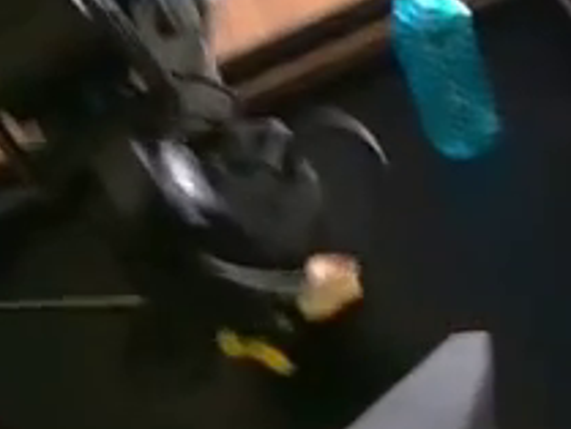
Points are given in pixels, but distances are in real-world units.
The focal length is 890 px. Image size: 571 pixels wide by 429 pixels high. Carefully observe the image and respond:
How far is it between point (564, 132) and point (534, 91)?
0.052m

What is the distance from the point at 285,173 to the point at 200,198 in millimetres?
120

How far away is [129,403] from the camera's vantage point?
0.659 m

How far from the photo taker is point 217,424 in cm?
62.2

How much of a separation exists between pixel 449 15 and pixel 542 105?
0.132 m

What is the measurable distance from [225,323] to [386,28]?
1.148 ft

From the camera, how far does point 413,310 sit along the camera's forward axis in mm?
616

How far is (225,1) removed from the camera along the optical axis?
884 millimetres

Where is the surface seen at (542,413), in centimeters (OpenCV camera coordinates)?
(16.0, 12.6, 53.7)

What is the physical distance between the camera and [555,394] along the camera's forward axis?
0.540 m

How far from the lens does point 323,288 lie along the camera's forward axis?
0.634 metres

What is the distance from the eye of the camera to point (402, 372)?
591mm

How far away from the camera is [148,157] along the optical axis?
1.476 ft

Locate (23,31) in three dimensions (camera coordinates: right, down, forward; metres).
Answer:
(-0.114, -0.084, 0.449)

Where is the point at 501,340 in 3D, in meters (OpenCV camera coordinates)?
(0.144, 0.084, 0.578)

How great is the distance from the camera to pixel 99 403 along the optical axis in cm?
66.9
